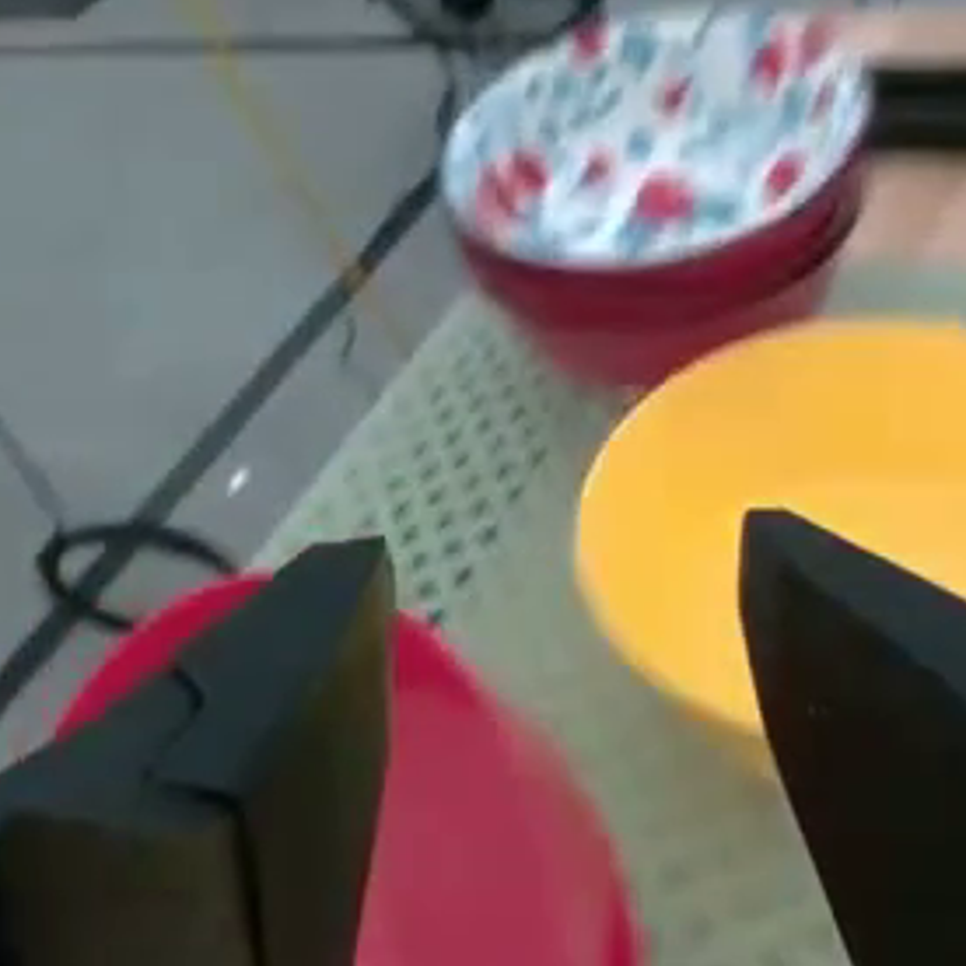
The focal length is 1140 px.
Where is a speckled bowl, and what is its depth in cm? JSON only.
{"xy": [670, 113], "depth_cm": 34.8}
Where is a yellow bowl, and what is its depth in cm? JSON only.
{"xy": [883, 502], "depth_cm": 28.8}
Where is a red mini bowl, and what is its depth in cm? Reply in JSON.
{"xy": [460, 799], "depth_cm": 18.7}
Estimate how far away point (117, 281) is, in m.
2.445
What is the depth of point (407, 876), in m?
0.195
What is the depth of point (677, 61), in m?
0.345
